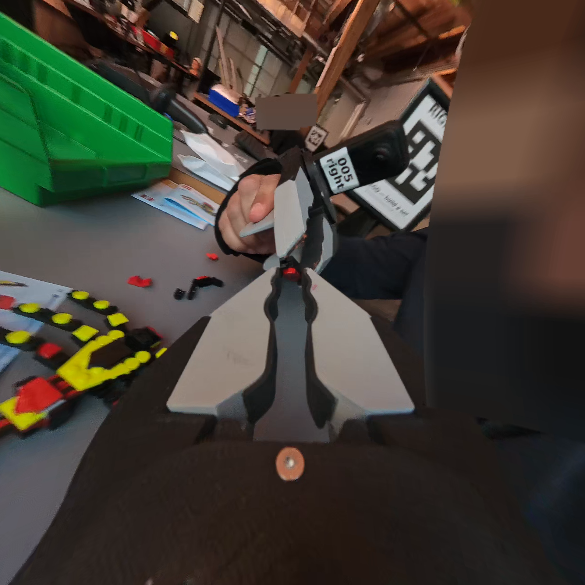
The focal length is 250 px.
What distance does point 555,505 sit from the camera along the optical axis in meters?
0.195

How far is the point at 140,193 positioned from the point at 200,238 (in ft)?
0.370

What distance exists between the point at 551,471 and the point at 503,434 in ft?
0.112

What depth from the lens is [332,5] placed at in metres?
4.503

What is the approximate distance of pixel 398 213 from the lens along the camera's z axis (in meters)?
0.726

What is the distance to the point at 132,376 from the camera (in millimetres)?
161

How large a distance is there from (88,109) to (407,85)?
5.965 m

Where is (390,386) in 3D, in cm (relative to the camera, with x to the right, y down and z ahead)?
(2.8, 2.7, 6.9)

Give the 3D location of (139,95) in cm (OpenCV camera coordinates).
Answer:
(-43.2, -55.7, 69.4)

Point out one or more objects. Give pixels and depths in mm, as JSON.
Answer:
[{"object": "green bin", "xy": [79, 126], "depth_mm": 370}, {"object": "grey table", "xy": [104, 240], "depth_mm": 257}, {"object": "instruction booklet", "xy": [180, 202], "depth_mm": 394}]

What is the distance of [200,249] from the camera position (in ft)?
1.111

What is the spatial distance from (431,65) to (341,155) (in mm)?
5536

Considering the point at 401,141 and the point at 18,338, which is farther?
the point at 401,141

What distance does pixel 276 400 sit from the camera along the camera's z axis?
0.217m

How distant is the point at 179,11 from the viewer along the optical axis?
437.1 centimetres

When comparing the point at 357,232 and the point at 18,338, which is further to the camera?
the point at 357,232

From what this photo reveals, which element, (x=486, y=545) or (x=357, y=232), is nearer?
(x=486, y=545)

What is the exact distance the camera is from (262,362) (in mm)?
76
